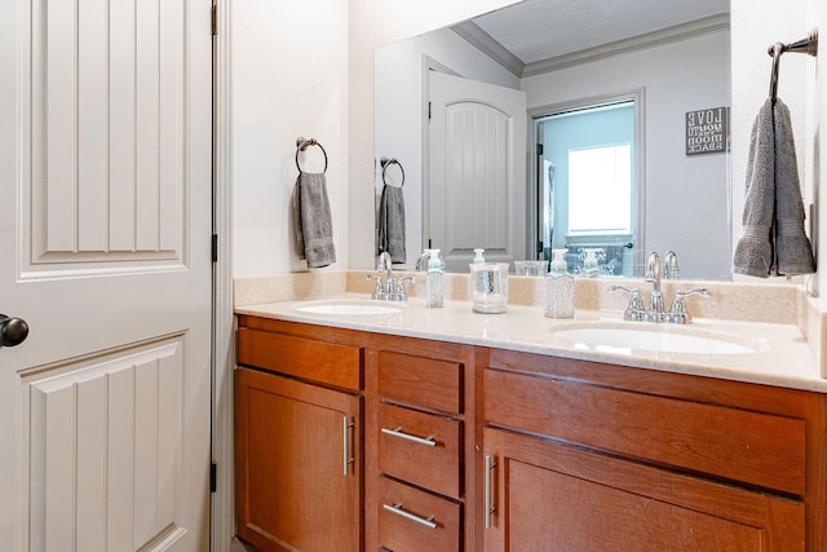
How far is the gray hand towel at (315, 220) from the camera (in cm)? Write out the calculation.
Edges: (308, 172), (318, 268)
Real size ≈ 36.9 cm
Size in pixels = sqrt((318 - 308)^2 + (268 - 172)^2) = 97 px
Focal length ≈ 470 px
Depth = focal length * real size / size in pixels = 470 * 36.9 / 97 = 178.8 cm
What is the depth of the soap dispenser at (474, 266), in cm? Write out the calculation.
Edges: (484, 250), (470, 296)
Real size ≈ 17.4 cm
Size in pixels = sqrt((484 - 470)^2 + (296 - 250)^2) = 48 px
Depth = focal length * real size / size in pixels = 470 * 17.4 / 48 = 170.4 cm
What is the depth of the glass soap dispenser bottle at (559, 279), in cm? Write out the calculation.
Edges: (559, 248), (559, 319)
Real size ≈ 20.3 cm
Size in pixels = 319 - 248 = 71 px
Depth = focal length * real size / size in pixels = 470 * 20.3 / 71 = 134.4 cm
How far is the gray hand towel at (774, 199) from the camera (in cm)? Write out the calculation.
Edges: (767, 99), (793, 276)
Real size ≈ 38.2 cm
Size in pixels = sqrt((793 - 767)^2 + (276 - 99)^2) = 179 px
Depth = focal length * real size / size in pixels = 470 * 38.2 / 179 = 100.3 cm
